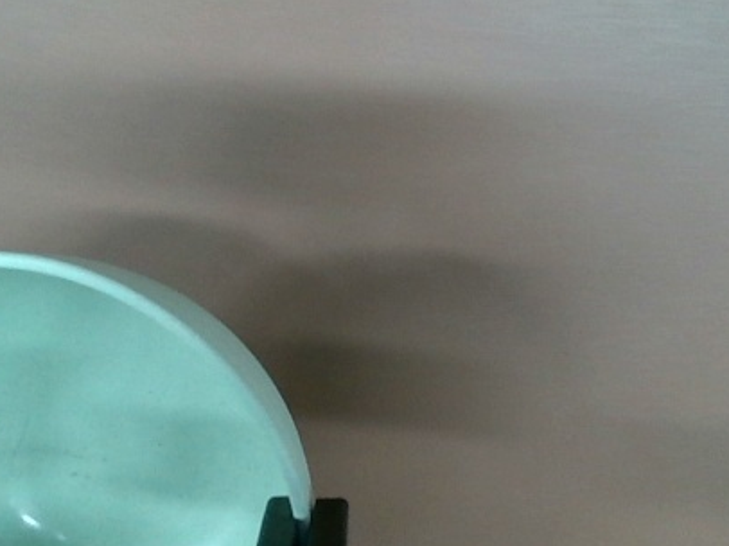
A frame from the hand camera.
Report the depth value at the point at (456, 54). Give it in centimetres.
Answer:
20.4 cm.
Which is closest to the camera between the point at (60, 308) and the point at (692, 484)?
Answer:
The point at (60, 308).
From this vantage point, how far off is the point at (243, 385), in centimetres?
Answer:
14.7 cm.
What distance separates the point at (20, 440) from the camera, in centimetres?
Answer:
19.2 cm.
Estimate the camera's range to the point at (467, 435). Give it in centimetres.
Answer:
23.7 cm.
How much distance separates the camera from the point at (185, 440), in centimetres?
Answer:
18.9 cm.
